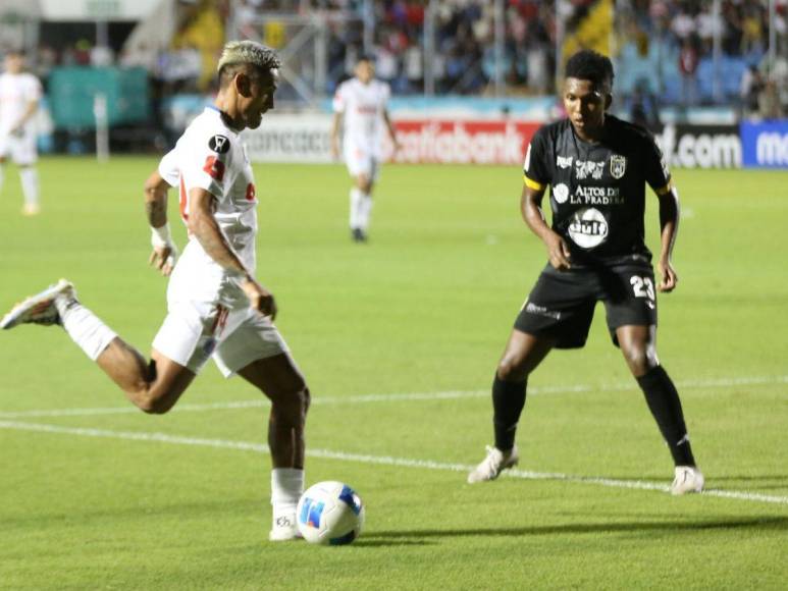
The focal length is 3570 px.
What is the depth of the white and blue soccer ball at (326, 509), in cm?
1478.1
